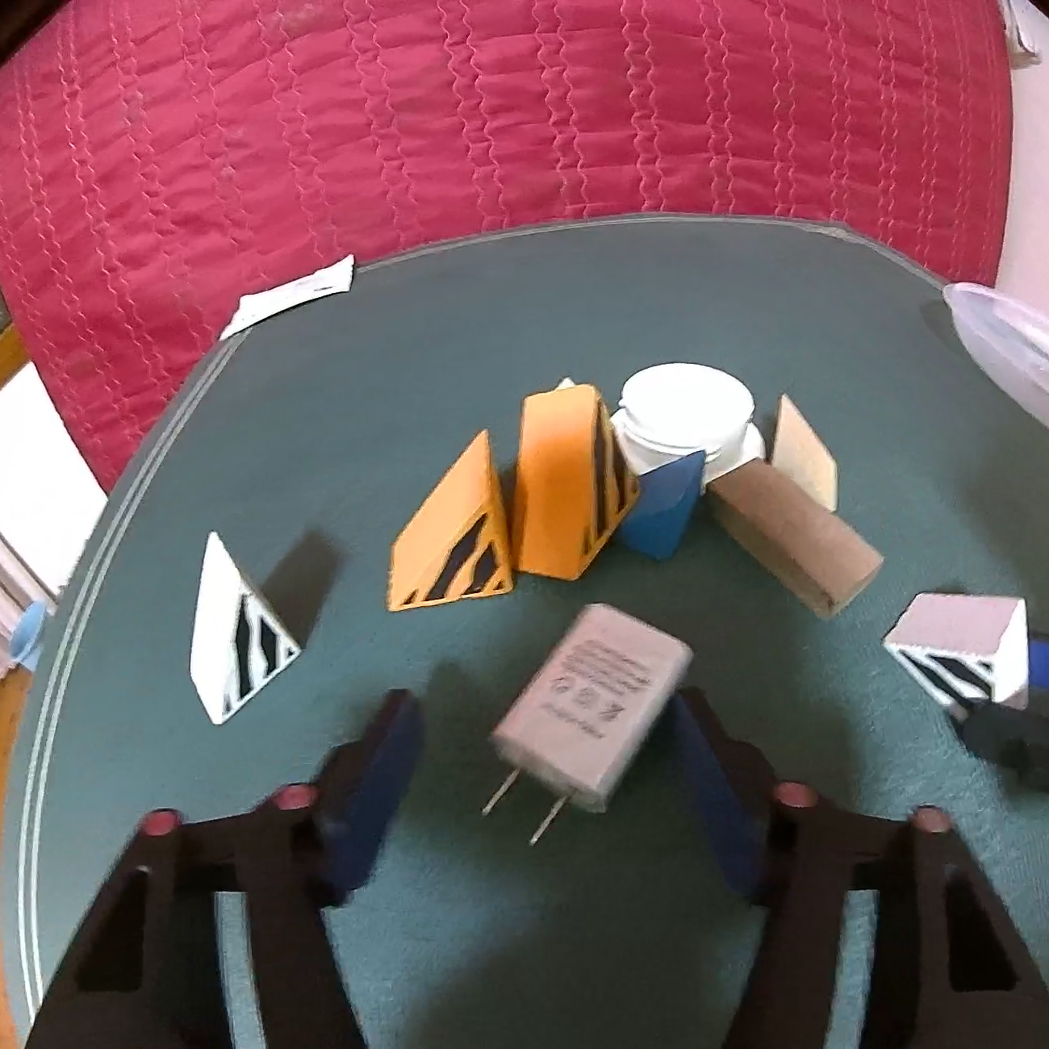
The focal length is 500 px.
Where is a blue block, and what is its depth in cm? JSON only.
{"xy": [662, 509], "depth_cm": 14.7}
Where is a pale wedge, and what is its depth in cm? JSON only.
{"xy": [804, 453], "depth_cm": 15.8}
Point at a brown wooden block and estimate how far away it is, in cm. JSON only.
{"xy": [796, 533], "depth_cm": 13.9}
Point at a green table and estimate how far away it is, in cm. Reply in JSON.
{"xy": [384, 404], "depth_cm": 23.9}
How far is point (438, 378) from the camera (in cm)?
24.9
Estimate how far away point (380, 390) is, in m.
0.25
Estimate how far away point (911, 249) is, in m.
0.52
